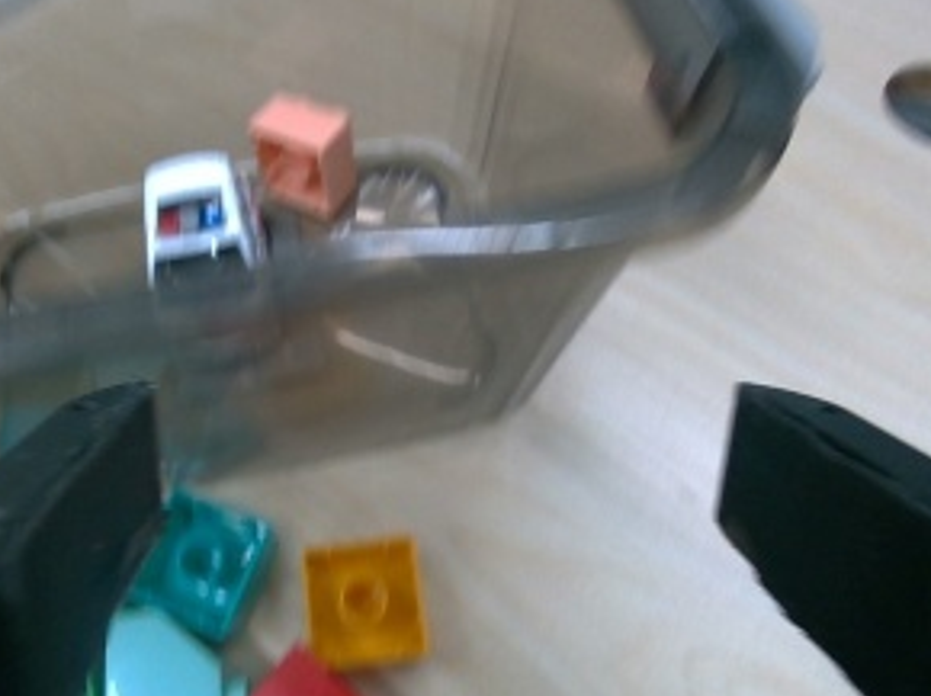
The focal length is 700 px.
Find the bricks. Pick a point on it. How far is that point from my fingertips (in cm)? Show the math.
Where the fingertips would meet: pixel (432, 409), depth ≈ 11.2 cm
Bricks: pixel (364, 604), depth ≈ 19.1 cm
Forward = object depth - fingertip depth = 19.1 - 11.2 = 7.9 cm
Right of the fingertips ≈ -1.2 cm
Down from the fingertips ≈ 5.8 cm
Total distance = √(forward² + right² + down²) = √(7.9² + (-1.2)² + 5.8²) = 9.9 cm
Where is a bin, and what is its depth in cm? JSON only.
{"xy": [598, 226], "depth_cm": 10.8}
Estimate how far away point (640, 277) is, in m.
0.257
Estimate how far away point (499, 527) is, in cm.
21.8
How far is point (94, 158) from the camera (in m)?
0.289
